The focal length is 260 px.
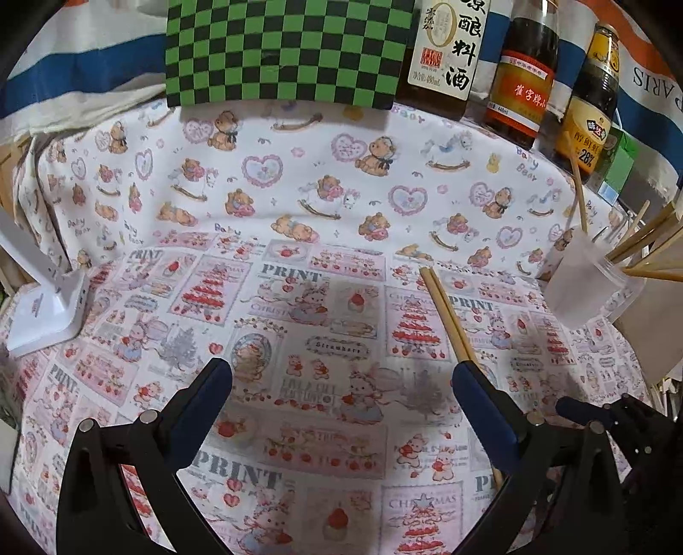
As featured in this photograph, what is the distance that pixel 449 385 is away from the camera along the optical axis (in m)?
0.172

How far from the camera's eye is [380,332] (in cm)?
19.9

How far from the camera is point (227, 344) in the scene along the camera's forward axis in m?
0.172

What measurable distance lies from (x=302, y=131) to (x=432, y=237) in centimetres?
16.4

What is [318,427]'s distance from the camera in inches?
5.57

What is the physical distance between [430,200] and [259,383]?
0.689 ft

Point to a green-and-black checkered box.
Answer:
(285, 51)

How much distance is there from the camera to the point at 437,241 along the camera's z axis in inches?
10.30

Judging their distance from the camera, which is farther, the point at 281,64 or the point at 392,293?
the point at 392,293

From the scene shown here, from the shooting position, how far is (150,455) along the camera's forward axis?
4.5 centimetres

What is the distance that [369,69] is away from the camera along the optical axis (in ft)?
0.425

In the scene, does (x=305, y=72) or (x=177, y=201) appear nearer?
(x=305, y=72)

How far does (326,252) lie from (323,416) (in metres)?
0.159

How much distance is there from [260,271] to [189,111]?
16.1cm

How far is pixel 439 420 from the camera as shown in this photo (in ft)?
0.497

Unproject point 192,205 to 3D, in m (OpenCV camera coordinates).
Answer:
(-0.151, -0.081, 0.229)

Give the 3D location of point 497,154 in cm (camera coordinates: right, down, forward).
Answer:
(14.2, -11.7, 18.4)

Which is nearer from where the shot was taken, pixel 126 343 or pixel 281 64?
pixel 281 64
